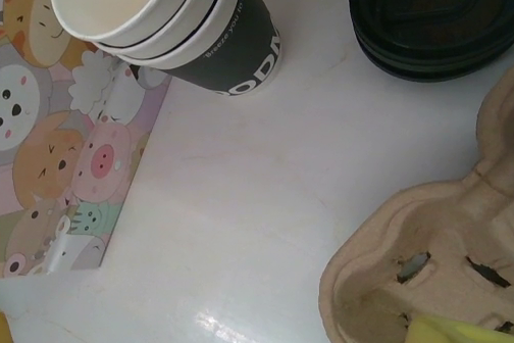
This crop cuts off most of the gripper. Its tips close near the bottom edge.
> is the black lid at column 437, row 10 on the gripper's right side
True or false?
True
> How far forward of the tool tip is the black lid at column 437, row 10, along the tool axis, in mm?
170 millimetres
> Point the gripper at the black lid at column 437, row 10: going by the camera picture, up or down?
Up
